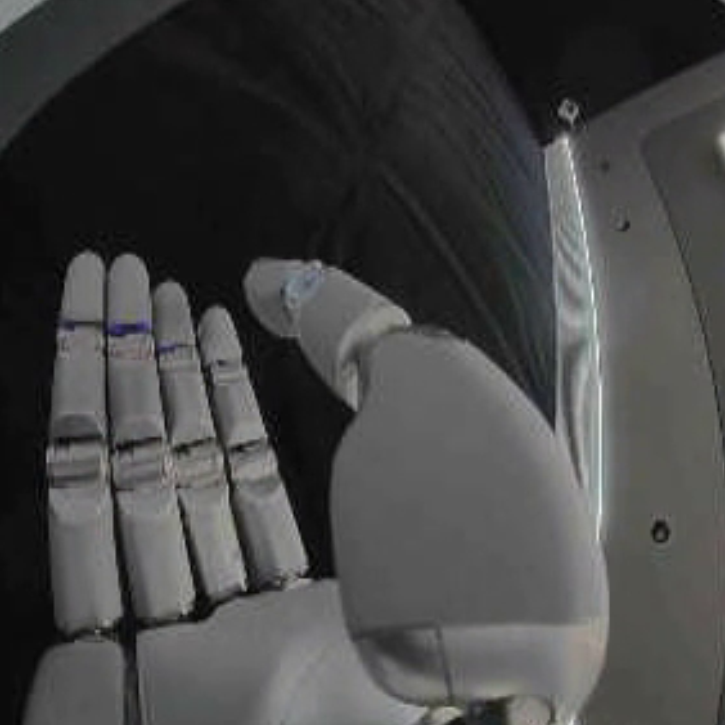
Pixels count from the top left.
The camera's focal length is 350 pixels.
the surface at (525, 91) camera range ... 244 cm
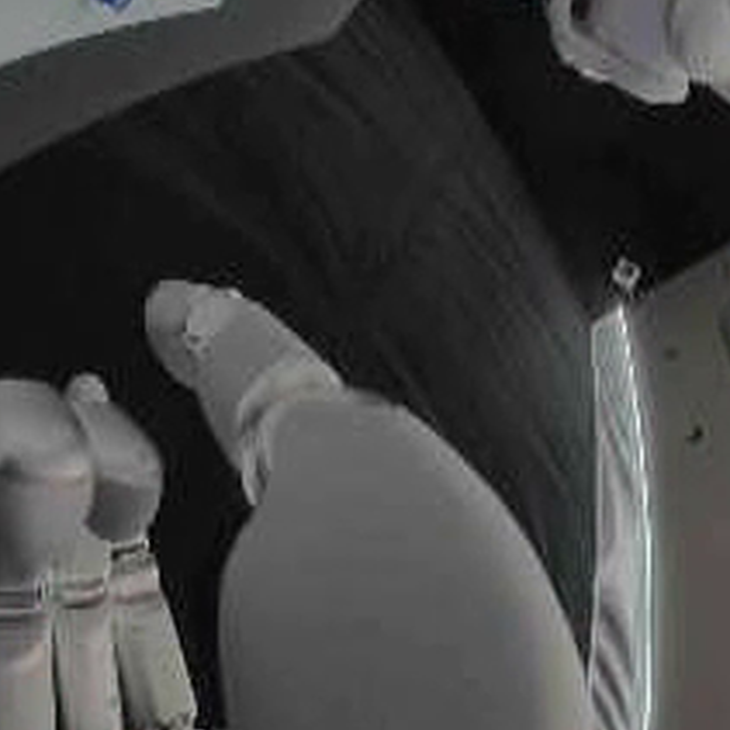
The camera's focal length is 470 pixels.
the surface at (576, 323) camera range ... 277 cm
